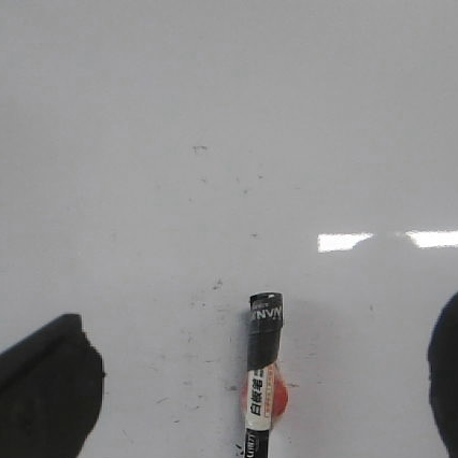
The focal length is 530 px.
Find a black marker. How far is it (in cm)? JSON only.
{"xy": [267, 305], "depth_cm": 32.3}
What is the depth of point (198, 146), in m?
0.356
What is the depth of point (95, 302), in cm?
35.4
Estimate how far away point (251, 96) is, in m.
0.356
